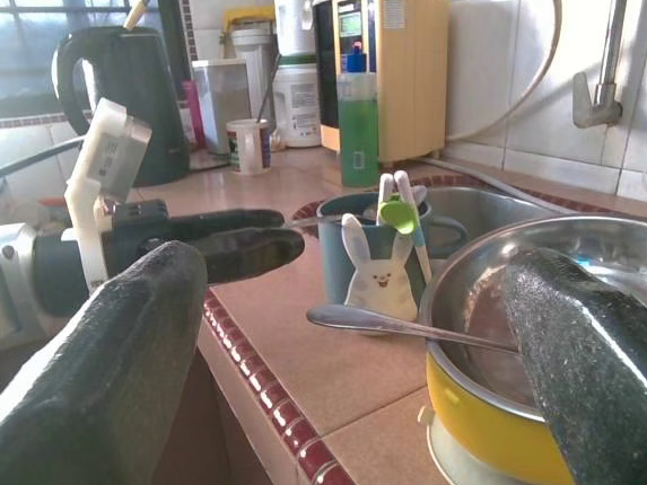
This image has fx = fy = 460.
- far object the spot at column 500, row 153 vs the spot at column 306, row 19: the spot at column 306, row 19
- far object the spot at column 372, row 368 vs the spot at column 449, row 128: the spot at column 449, row 128
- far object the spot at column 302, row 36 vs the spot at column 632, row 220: the spot at column 302, row 36
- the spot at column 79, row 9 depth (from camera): 116.3 cm
